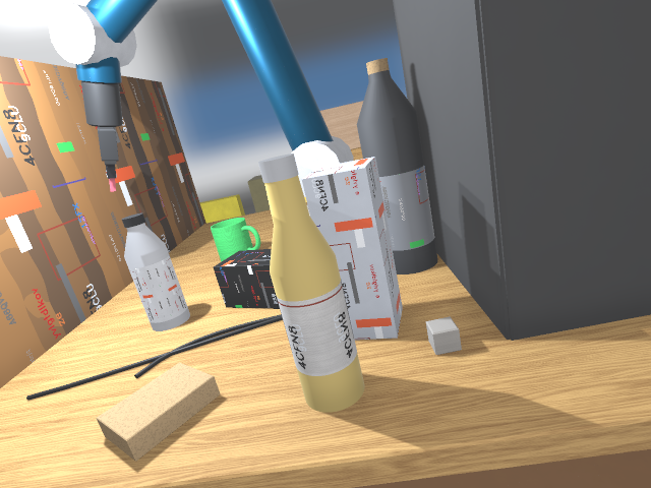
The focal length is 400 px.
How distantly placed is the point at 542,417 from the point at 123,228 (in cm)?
88.1

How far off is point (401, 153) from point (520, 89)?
0.233 m

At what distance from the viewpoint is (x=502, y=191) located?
1.201ft

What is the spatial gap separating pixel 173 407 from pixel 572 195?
16.66 inches

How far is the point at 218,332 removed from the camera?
564 millimetres

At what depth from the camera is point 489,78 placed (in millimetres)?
337

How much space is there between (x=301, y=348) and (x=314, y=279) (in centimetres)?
6.8

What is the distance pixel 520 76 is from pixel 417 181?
25.4 centimetres

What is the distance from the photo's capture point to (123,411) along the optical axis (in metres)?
0.400

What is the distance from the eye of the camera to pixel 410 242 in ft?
1.982

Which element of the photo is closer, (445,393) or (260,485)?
(260,485)

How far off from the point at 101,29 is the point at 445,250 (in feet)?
2.137

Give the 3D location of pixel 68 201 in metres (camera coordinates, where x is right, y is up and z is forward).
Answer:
(-0.481, 0.079, 0.757)

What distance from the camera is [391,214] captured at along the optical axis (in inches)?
23.49

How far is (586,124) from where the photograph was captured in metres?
0.348

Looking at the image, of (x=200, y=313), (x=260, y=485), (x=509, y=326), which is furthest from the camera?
(x=200, y=313)

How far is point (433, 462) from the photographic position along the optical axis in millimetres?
313

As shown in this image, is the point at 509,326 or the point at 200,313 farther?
the point at 200,313

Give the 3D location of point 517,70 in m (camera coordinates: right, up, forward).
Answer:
(0.159, 0.144, 0.335)

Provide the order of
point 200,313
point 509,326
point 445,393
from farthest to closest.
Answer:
point 200,313
point 509,326
point 445,393

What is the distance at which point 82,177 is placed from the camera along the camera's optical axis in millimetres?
810

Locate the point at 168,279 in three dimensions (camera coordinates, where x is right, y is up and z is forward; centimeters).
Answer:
(-23.7, -5.3, 61.1)
